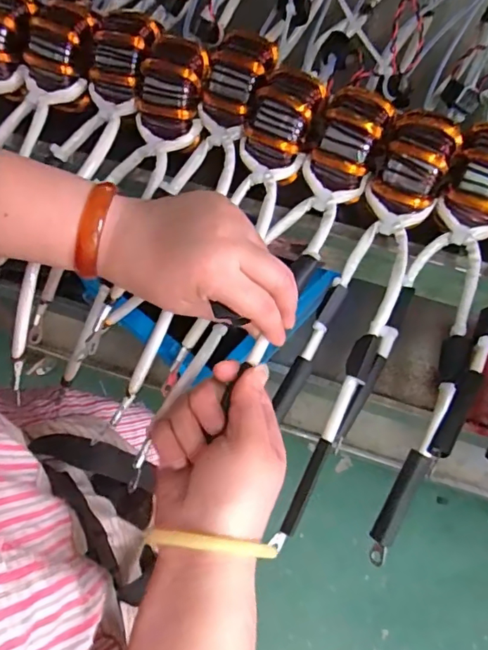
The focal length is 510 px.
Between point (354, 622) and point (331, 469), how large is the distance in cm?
32.7

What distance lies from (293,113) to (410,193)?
0.332 ft

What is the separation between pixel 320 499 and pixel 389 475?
174 millimetres

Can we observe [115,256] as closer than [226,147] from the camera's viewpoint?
Yes

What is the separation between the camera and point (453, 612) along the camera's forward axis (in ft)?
3.670

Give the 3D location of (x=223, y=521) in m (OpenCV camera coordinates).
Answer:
(-0.010, 0.098, 0.252)

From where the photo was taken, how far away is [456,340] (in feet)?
1.081

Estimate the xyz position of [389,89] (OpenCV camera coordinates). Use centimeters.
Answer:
(11.2, -18.1, 39.0)

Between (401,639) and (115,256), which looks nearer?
(115,256)

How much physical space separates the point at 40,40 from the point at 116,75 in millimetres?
67

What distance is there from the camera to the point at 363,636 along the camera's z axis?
3.606 ft

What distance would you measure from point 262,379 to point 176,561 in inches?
4.45

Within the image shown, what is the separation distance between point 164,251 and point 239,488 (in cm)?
13.5

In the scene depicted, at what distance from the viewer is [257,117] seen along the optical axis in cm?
36.9

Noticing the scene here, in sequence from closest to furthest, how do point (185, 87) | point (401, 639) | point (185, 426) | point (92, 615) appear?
point (92, 615) < point (185, 426) < point (185, 87) < point (401, 639)

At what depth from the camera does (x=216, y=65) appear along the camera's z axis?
38.1 centimetres

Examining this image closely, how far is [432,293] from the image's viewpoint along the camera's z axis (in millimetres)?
449

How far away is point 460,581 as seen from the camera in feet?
3.716

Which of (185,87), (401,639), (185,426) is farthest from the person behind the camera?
(401,639)

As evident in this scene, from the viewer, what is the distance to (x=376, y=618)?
1.110 metres

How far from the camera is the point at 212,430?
0.293 m

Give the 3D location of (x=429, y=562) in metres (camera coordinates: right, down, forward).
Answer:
(0.419, 0.536, 1.143)

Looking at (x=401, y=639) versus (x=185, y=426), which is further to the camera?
(x=401, y=639)
